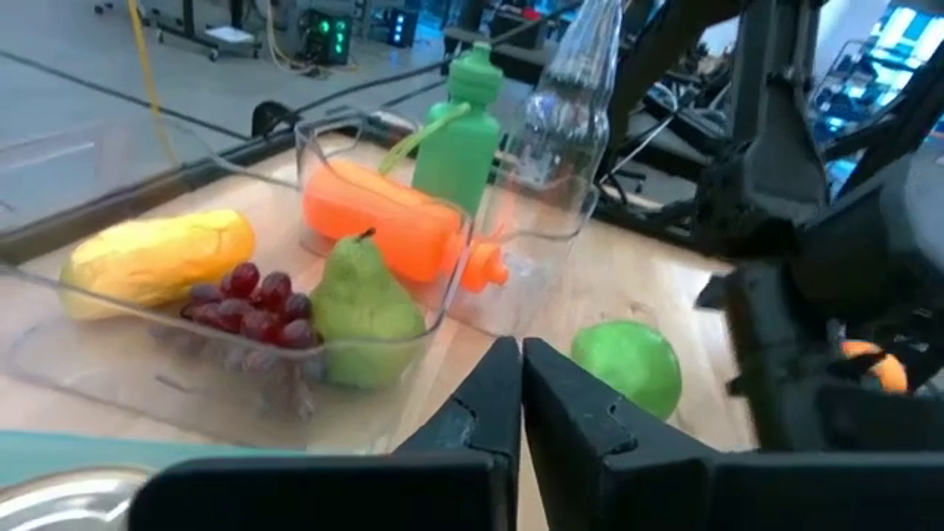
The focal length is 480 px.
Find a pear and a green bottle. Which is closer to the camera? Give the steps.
Pear: at (362, 311), depth ≈ 28.7 cm
Green bottle: at (460, 140), depth ≈ 42.5 cm
Compare the depths: 28.7 < 42.5
Closer to the camera: pear
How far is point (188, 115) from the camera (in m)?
2.723
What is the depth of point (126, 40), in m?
3.549
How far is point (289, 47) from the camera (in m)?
4.214
